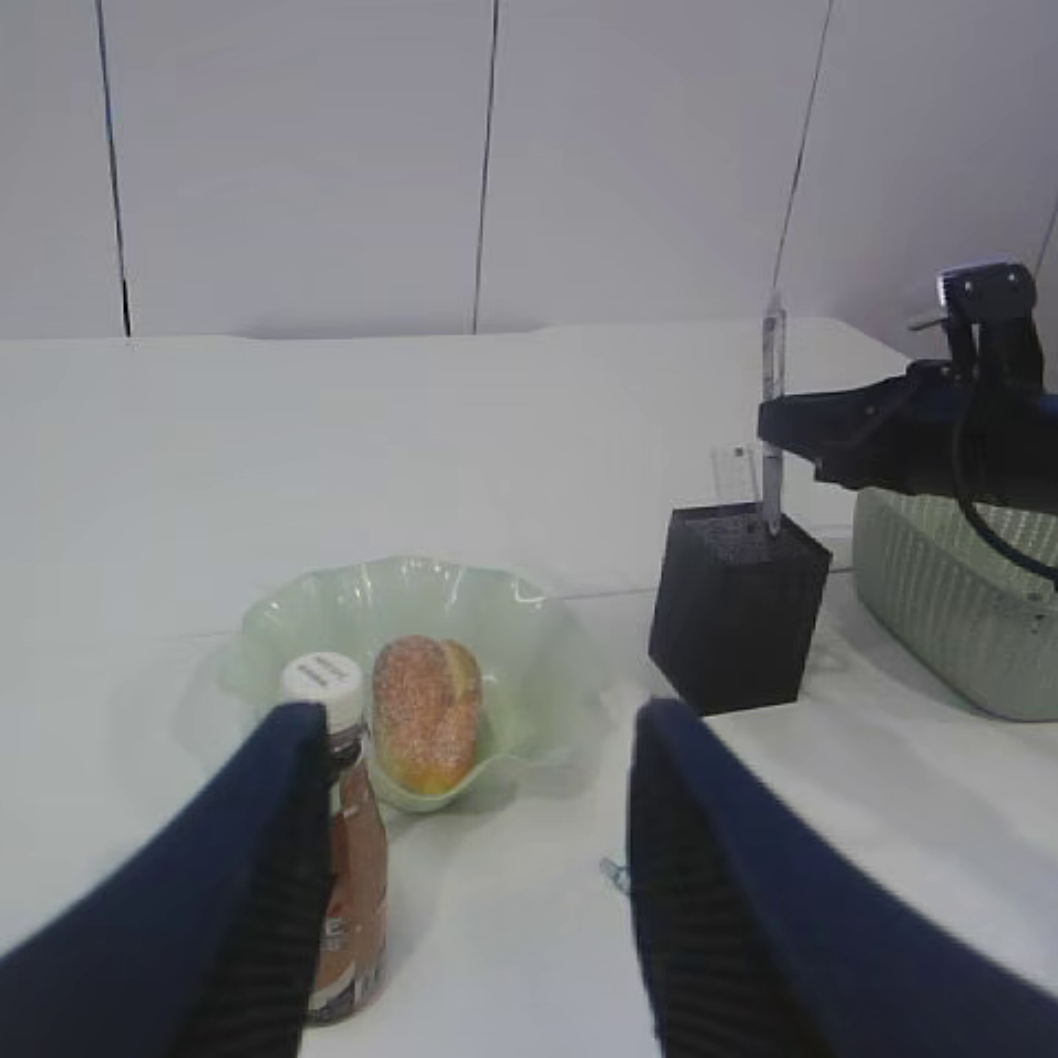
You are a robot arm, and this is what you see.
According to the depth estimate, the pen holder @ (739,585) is 63.1 centimeters from the camera.
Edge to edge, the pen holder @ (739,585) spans 9.6 centimeters.
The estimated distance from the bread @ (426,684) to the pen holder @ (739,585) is 19.3 centimeters.
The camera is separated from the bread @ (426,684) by 58.4 centimeters.
